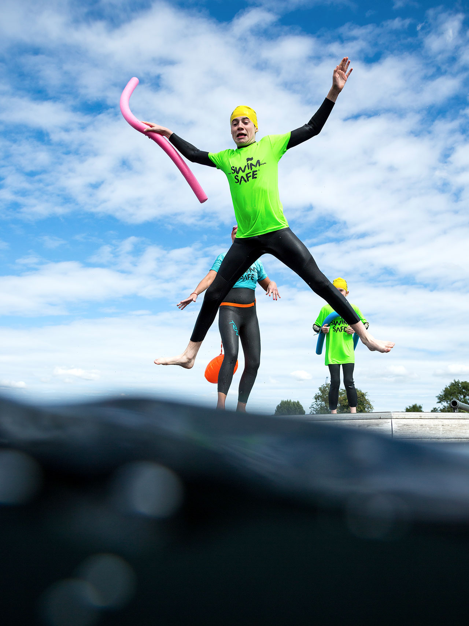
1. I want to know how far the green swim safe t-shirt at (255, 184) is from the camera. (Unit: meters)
roughly 3.948 m
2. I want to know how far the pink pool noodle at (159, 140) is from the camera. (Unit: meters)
roughly 4.240 m
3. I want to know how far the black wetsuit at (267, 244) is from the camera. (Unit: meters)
roughly 3.906 m
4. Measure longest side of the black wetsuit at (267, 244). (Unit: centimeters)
roughly 157.7 cm
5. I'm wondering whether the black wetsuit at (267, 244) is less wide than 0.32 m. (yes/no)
no
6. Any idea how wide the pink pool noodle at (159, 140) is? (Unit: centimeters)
roughly 6.4 cm
